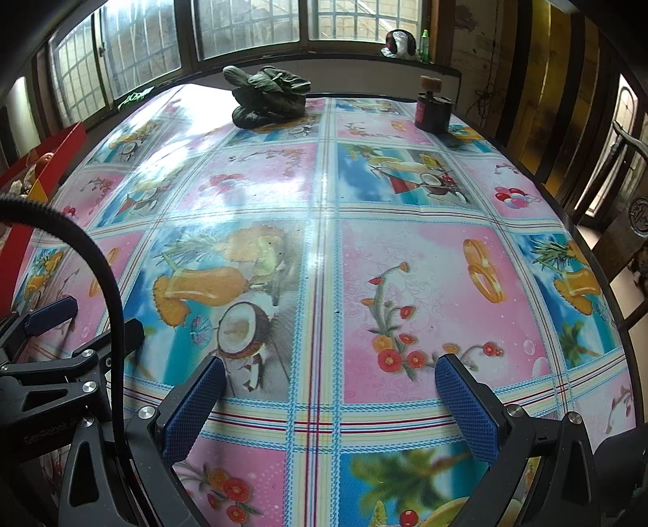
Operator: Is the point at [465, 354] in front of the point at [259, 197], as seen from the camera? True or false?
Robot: true
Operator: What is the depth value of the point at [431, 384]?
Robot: 10.6cm.
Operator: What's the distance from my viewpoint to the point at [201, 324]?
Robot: It's 12.8cm away.
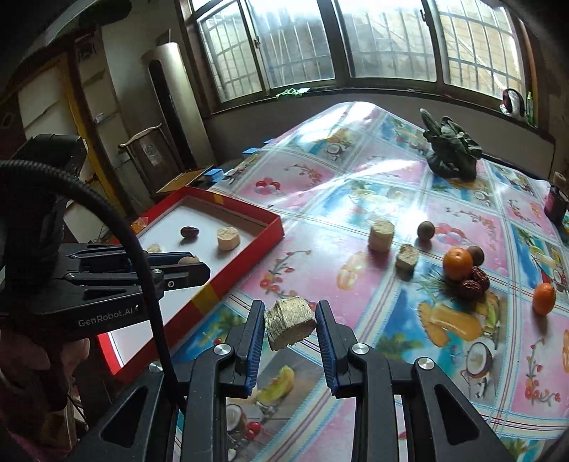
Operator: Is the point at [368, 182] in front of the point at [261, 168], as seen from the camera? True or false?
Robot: true
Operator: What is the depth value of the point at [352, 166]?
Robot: 37.9cm.
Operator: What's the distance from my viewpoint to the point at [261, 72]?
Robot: It's 125.6cm away.
